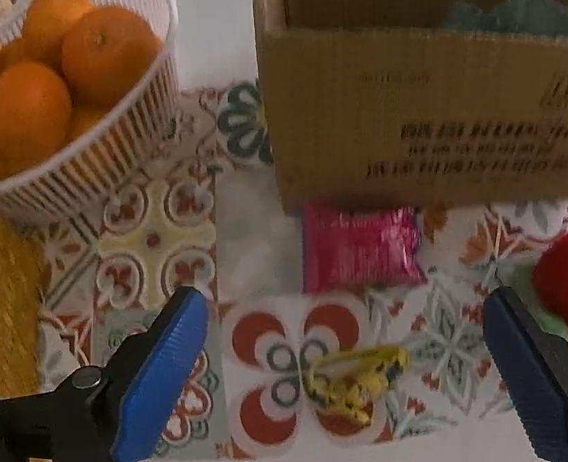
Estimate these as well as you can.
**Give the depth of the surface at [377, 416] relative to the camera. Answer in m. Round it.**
0.23 metres.

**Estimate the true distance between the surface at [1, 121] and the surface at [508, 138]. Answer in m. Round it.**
0.30 metres.

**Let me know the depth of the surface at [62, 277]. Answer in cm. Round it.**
29 centimetres.

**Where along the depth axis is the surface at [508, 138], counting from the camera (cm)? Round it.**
20 centimetres.

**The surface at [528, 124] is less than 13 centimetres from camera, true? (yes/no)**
No.

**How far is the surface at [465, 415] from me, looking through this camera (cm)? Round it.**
22 centimetres.

